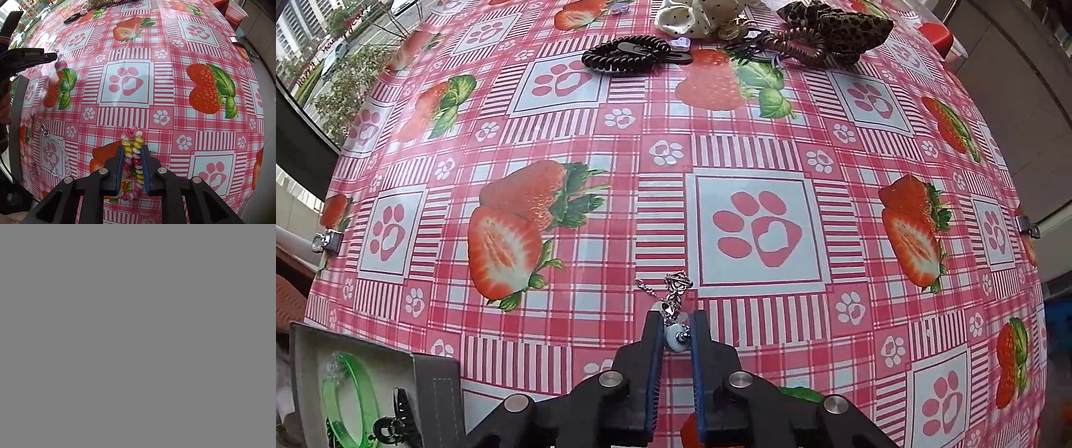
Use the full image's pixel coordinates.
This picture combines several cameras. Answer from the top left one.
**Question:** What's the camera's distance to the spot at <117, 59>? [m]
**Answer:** 0.167 metres

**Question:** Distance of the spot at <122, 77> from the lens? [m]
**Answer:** 0.157 metres

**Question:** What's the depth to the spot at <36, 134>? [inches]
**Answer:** 6.4 inches

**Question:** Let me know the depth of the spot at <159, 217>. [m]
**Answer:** 0.108 metres

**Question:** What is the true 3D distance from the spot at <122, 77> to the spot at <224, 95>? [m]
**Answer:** 0.150 metres

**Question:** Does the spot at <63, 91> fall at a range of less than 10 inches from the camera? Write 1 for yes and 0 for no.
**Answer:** 1

